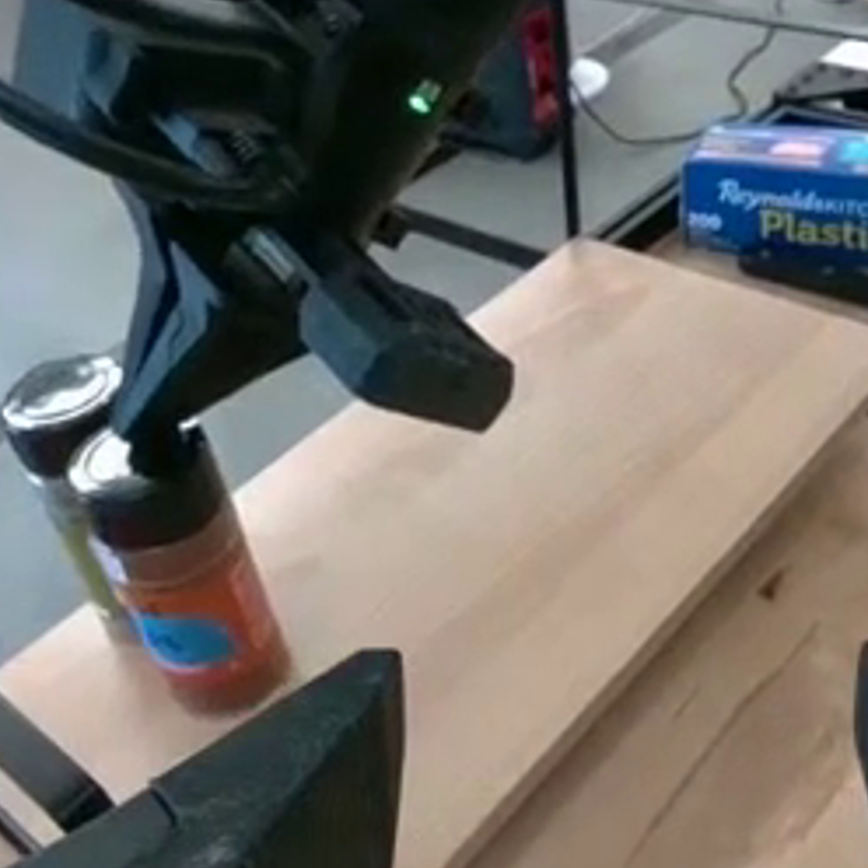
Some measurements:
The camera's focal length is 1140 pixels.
### To centre the black lid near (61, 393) in the next shot, should the wrist yaw left or right?
left

### If you guide a person facing the camera toward the black lid by clock directions, with 12 straight ahead, is it closer to 9 o'clock or 3 o'clock?
3 o'clock

